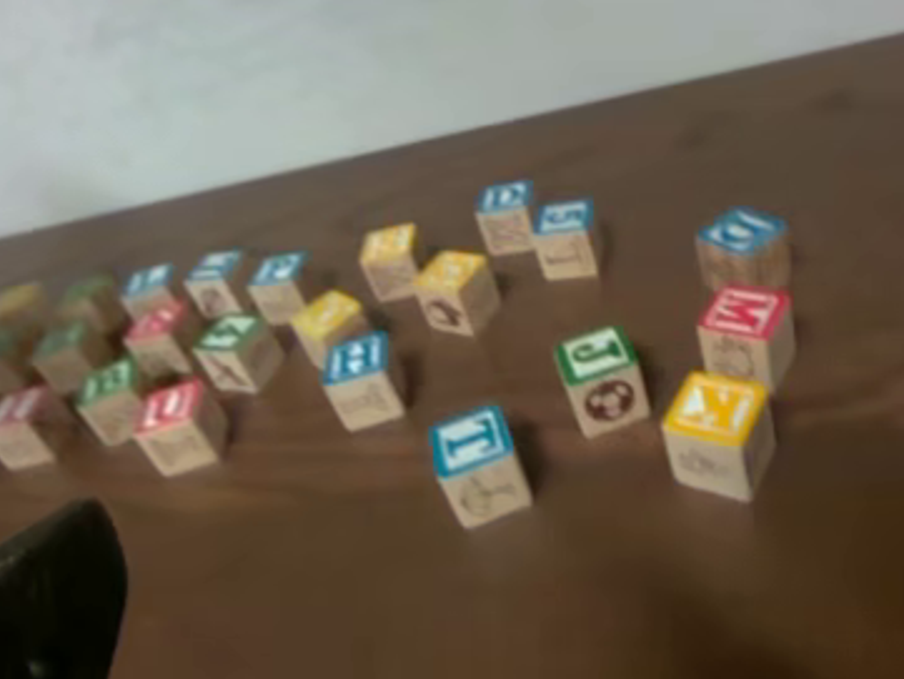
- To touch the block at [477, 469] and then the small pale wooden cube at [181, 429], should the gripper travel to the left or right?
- Left.
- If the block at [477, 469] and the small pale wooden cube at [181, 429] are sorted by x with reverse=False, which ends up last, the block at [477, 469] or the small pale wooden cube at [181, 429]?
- The block.
